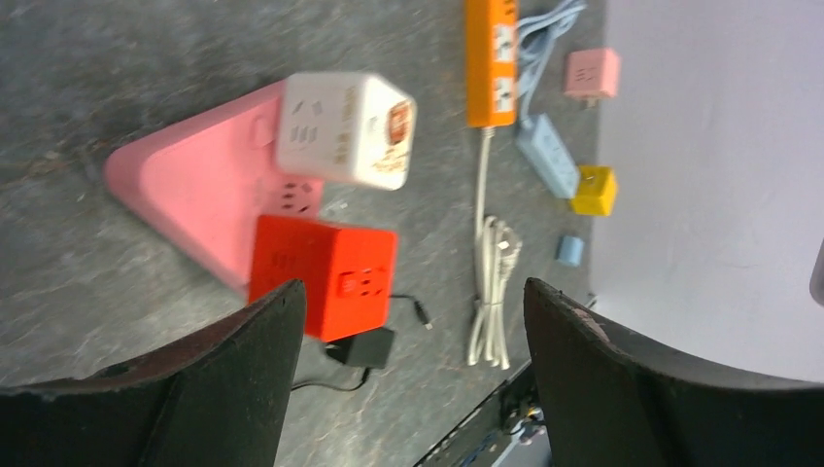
Is the gripper more to the left than the pink triangular power strip located at [185, 185] is? True or false?
False

Tool tip moves 29 millimetres along its heading. Still short of the pink triangular power strip located at [185, 185] afterwards? True or false?
True

